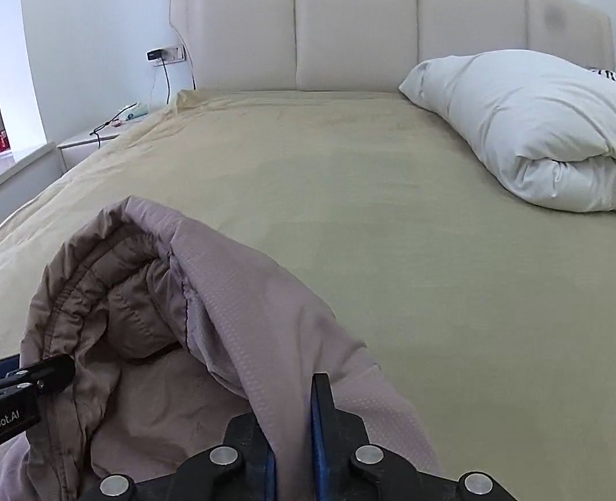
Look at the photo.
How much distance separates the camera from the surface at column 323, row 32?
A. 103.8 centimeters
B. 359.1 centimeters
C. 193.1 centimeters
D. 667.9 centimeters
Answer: A
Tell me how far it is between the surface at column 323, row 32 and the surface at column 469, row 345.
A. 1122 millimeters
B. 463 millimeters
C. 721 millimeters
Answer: A
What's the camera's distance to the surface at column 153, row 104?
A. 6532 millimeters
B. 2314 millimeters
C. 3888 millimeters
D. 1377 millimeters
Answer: D
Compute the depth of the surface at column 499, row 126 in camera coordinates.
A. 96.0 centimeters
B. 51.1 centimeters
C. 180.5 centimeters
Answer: B
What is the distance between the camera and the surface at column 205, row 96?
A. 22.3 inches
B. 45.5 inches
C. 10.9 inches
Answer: B
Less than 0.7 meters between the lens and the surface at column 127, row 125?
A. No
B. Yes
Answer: A
